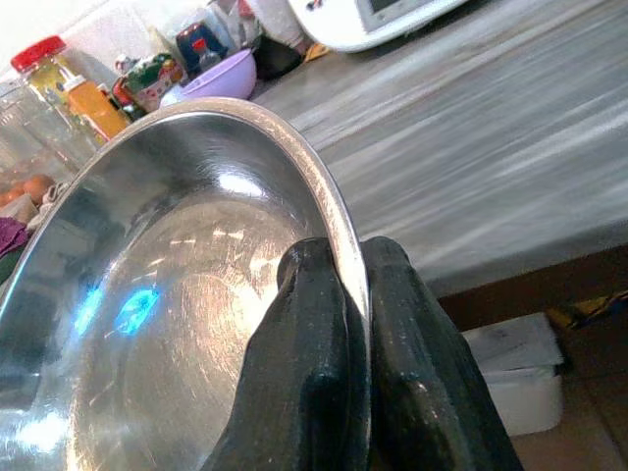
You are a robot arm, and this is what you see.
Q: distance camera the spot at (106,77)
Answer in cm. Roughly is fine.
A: 75
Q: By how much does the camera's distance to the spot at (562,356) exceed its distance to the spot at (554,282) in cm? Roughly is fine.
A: 41
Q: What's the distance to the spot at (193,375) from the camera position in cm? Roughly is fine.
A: 14
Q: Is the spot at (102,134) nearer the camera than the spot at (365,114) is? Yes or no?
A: No.
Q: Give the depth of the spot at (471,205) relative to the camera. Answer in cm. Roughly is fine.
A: 20
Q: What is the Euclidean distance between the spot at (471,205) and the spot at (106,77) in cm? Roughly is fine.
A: 79
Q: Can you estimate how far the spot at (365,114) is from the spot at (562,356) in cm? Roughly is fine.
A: 48
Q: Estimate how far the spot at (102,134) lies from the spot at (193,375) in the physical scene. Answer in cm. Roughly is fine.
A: 66
